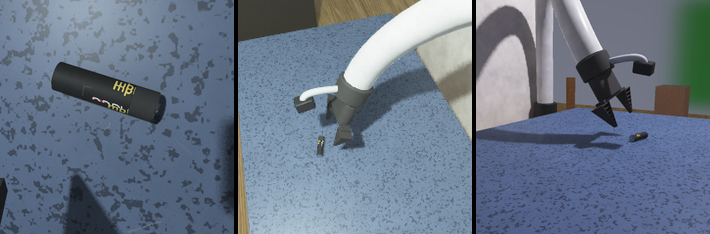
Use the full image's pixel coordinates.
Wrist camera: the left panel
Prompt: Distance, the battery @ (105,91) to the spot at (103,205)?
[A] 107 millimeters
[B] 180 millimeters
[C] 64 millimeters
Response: C

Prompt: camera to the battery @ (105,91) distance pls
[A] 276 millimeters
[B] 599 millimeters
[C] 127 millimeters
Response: C

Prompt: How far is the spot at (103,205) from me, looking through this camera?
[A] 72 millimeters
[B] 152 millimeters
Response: B

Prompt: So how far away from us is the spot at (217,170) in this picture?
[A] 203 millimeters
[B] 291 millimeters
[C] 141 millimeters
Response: C

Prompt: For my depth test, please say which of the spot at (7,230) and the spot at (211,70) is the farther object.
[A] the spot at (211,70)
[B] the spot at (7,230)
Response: B

